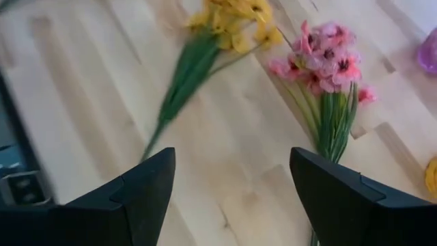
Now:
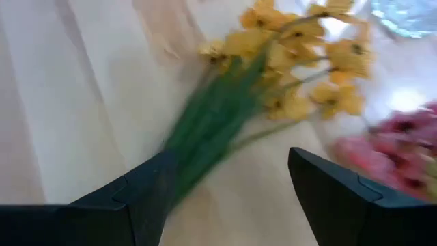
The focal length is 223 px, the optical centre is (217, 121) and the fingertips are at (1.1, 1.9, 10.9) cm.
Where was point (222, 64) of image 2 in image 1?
[195, 29]
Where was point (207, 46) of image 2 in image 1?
[189, 20]
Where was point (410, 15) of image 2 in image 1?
out of view
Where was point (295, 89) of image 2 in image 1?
[238, 34]
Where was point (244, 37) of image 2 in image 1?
[203, 11]
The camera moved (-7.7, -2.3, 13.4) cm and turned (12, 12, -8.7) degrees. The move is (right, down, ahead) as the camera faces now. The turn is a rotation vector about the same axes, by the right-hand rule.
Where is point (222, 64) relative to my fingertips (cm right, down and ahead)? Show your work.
Same point in image 1: (195, 29)
Lens distortion: small
Corrected for the turn = (195, 29) rotated by (-12, -12, 8.7) degrees = (160, 72)
Disparity in x = 160 − 222 = -62 px
Pixels from centre = 160 − 217 = -57 px
Depth = (focal length × move right − pixels from centre × move ahead) ÷ disparity = (223 × (-7.7) − (-57) × 13.4) ÷ (-62) = (-1717.1 − (-763.8)) ÷ (-62) = -953.3 ÷ (-62) = 15.4 cm
Right of the camera = (x − centre x) × depth ÷ focal length = (222 − 217) × 15.4 ÷ 223 = 0.3 cm
Down from the camera = (y − centre y) × depth ÷ focal length = (64 − 121) × 15.4 ÷ 223 = -3.9 cm
From the fingertips = (right, down, depth) − fingertips = (0.3, -3.9, 15.4) − (1.1, 1.9, 10.9) = (-0.8, -5.8, 4.5) cm
Is that point where the fingertips would close? no
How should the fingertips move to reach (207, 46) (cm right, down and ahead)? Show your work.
Same point in image 1: (189, 20)
Lens distortion: small
Corrected for the turn = (189, 20) rotated by (-12, -12, 8.7) degrees = (155, 63)
Disparity in x = 155 − 207 = -52 px
Pixels from centre = 155 − 217 = -62 px
Depth = (focal length × move right − pixels from centre × move ahead) ÷ disparity = (223 × (-7.7) − (-62) × 13.4) ÷ (-52) = (-1717.1 − (-830.8)) ÷ (-52) = -886.3 ÷ (-52) = 17.0 cm
Right of the camera = (x − centre x) × depth ÷ focal length = (207 − 217) × 17.0 ÷ 223 = -0.8 cm
Down from the camera = (y − centre y) × depth ÷ focal length = (46 − 121) × 17.0 ÷ 223 = -5.7 cm
From the fingertips = (right, down, depth) − fingertips = (-0.8, -5.7, 17.0) − (1.1, 1.9, 10.9) = (-1.9, -7.6, 6.1) cm
Is that point where the fingertips would close? no
